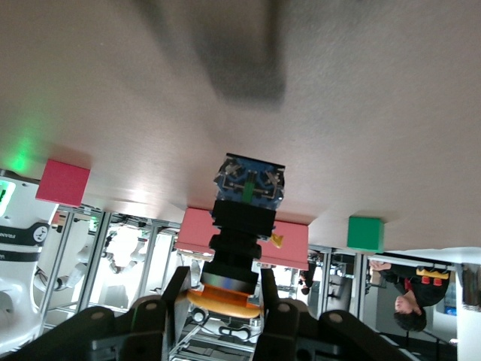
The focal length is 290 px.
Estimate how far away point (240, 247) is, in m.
0.142
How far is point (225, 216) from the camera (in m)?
0.146
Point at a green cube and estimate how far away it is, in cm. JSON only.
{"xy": [366, 231], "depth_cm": 46.8}
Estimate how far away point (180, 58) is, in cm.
13.6
